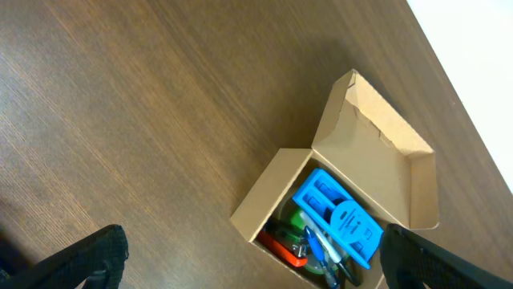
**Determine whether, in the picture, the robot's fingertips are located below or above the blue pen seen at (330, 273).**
Above.

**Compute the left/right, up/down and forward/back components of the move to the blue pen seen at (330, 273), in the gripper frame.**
9.8 cm right, 23.2 cm down, 16.4 cm forward.

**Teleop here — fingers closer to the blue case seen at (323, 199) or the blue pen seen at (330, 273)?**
The blue case.

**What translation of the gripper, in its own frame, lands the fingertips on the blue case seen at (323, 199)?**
8.2 cm right, 13.0 cm down, 18.9 cm forward.

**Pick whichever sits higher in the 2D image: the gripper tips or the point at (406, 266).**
The gripper tips.

